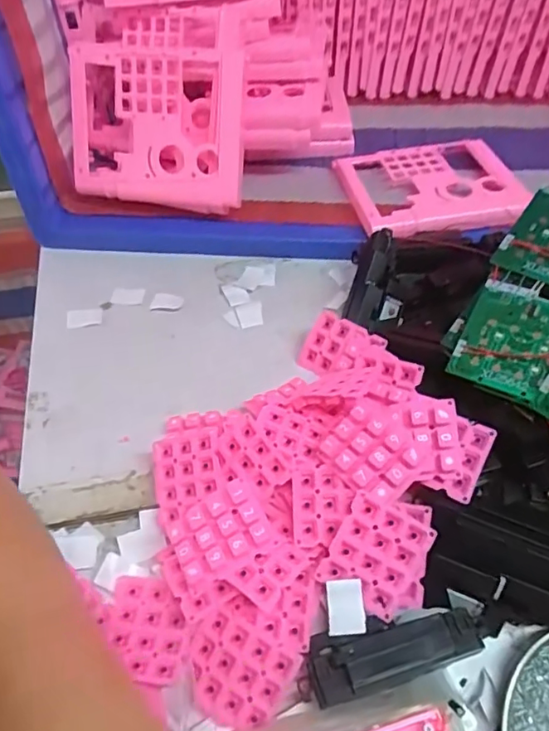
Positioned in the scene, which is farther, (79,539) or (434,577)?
(79,539)

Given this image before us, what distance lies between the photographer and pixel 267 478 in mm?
354

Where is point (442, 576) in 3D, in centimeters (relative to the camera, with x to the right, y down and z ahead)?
(10.0, 12.6, 32.9)

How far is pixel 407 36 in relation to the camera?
640mm

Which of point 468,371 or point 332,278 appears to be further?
point 332,278

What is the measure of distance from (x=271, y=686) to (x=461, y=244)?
15.05 inches

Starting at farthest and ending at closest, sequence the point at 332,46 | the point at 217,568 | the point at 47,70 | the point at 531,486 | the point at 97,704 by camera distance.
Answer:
1. the point at 332,46
2. the point at 47,70
3. the point at 531,486
4. the point at 217,568
5. the point at 97,704

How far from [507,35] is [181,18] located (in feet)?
1.243

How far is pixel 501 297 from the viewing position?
0.382 m

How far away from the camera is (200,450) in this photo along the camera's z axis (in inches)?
14.28

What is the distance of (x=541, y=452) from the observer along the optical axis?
1.142 ft

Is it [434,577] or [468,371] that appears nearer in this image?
[434,577]

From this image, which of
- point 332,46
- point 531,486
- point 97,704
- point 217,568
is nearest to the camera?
point 97,704

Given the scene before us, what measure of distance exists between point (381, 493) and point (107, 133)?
1.438 ft

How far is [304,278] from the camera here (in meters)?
0.527

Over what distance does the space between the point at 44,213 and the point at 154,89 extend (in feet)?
0.512

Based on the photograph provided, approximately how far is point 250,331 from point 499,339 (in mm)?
203

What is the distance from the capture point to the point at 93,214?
0.554 metres

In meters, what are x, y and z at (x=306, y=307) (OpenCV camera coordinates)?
(0.029, -0.052, 0.496)

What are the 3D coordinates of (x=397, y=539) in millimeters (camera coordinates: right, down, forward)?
(73, 103, 328)

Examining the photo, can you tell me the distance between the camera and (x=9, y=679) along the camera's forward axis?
8.33 inches

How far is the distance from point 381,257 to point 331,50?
340 millimetres

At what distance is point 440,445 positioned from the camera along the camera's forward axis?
347 millimetres
